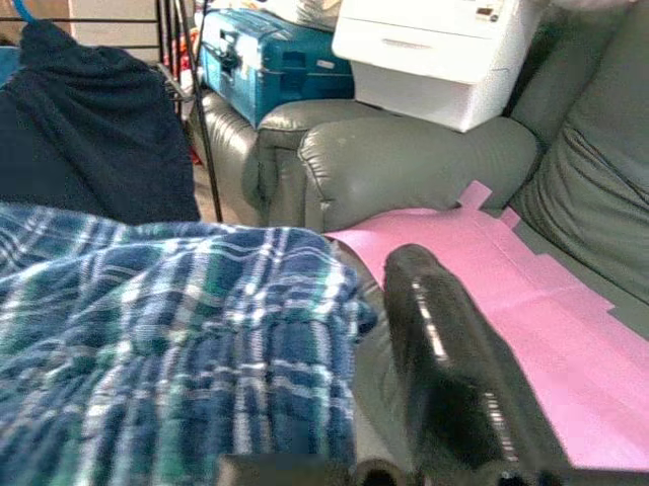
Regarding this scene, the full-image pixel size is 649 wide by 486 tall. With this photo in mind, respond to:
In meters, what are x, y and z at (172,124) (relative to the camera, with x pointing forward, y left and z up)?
(0.704, 0.263, 0.199)

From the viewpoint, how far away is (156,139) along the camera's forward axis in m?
0.662

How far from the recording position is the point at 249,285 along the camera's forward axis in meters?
0.111

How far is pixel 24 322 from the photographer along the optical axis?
0.118 meters

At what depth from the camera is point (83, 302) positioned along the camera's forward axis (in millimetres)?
125

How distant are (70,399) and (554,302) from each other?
0.749 meters

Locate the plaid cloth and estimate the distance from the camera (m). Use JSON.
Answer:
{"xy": [173, 335], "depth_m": 0.102}

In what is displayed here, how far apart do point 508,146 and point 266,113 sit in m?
0.592

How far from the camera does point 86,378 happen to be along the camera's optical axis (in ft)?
0.313

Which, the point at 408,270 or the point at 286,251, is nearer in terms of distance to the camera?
the point at 408,270

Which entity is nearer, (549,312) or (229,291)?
(229,291)

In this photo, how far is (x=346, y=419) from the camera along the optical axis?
3.22 inches

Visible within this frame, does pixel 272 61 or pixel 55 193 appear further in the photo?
pixel 272 61

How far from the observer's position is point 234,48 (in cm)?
110.8

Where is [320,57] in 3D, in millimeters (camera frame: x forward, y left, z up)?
(1031, 12, 459)

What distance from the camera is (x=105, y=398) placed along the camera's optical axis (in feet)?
0.285

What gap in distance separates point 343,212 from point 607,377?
481mm

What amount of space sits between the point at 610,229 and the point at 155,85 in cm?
86.8
